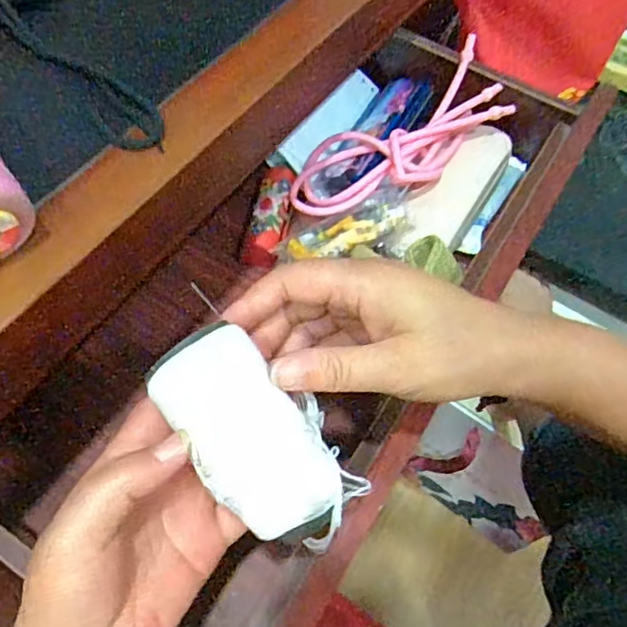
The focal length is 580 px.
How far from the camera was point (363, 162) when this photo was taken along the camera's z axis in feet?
1.641

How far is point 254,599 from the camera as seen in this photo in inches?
14.48

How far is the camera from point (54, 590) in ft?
0.757

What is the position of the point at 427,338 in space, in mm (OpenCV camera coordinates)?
(51, 11, 263)

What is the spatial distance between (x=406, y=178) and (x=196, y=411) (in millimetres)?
294

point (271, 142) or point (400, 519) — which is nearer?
point (271, 142)

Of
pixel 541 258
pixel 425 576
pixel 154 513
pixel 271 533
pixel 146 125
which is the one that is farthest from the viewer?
pixel 425 576

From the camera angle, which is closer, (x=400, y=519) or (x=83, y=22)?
(x=83, y=22)

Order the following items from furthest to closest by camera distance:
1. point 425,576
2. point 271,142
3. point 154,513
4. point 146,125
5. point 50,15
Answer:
1. point 425,576
2. point 271,142
3. point 50,15
4. point 146,125
5. point 154,513

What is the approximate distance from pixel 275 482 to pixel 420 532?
785 millimetres

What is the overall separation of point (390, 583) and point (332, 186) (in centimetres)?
71.3

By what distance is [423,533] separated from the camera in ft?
3.137

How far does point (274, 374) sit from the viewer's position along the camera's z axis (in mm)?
261

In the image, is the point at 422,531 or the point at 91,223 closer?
the point at 91,223

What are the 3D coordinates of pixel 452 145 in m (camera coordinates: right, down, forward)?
(0.121, -0.147, 0.509)

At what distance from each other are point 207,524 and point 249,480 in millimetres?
55

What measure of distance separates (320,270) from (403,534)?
2.611 ft

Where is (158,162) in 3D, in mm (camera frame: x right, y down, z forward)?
(-85, -83, 313)

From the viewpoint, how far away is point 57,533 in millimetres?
229

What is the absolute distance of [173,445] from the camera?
9.86 inches

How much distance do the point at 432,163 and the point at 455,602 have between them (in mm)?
738

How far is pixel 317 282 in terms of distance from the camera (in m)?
0.279

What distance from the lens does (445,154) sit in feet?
1.664
